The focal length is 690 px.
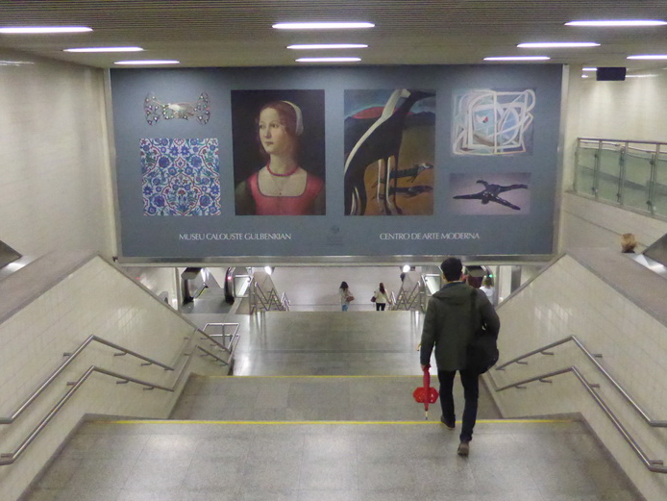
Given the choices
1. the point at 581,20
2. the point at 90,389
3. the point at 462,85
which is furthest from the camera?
the point at 462,85

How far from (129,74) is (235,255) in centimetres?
391

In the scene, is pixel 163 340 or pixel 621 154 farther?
pixel 621 154

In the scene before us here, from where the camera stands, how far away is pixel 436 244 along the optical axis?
1329cm

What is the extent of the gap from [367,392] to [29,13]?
5.29 m

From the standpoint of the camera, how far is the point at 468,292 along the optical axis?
4.61m

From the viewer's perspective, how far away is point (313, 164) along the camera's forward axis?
513 inches

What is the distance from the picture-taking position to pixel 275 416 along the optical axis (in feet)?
24.5

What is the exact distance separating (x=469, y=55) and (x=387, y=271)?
49.8 feet

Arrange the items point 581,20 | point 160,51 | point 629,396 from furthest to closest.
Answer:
point 160,51, point 581,20, point 629,396

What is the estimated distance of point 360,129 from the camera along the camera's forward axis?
12.9 m

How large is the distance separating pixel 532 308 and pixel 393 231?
591 centimetres

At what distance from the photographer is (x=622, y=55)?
1151cm

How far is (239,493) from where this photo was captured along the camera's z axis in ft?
14.5

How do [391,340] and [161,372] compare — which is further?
[391,340]

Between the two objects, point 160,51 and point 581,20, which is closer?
point 581,20

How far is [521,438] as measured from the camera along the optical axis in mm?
5176

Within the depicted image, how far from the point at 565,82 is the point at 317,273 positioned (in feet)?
49.8

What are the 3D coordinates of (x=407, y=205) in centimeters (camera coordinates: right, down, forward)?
(139, -85, 1316)

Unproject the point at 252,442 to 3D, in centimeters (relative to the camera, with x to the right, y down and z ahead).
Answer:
(-61, 144, 517)

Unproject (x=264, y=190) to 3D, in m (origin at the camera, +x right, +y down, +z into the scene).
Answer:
(-1.30, -1.12, 13.14)

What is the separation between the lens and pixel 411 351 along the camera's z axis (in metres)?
12.9

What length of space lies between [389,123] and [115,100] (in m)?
5.15
